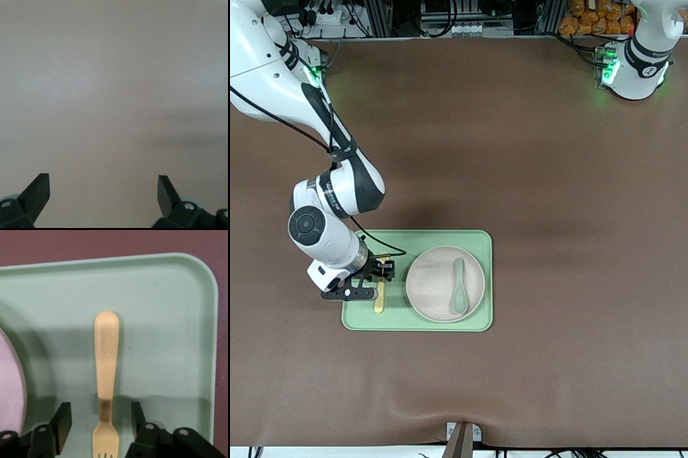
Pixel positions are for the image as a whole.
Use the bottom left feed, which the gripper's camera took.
Prompt: Left/right offset of the fork @ (105, 372) with respect to the end effector? Reply in plain English.
Response: Best guess: 4 millimetres right.

